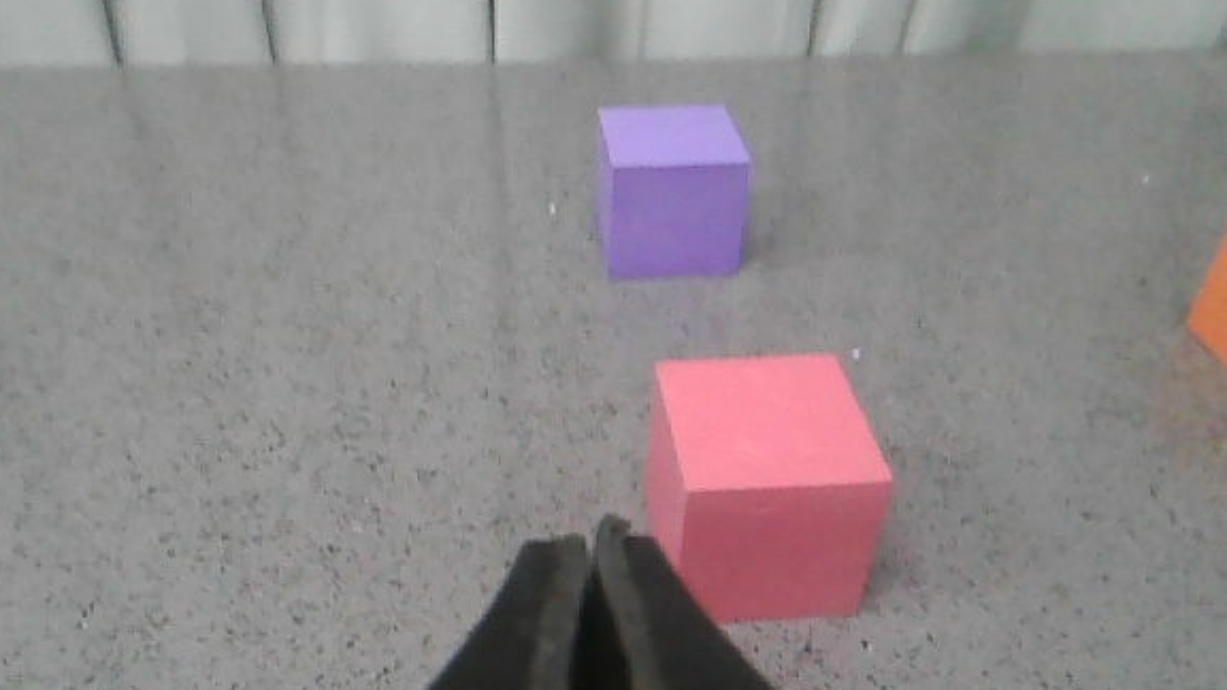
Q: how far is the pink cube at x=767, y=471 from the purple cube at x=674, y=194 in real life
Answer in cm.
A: 19 cm or so.
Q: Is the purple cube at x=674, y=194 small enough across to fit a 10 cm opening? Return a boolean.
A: true
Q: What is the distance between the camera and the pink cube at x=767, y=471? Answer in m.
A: It's roughly 0.30 m from the lens.
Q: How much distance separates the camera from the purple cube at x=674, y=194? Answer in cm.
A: Roughly 46 cm.
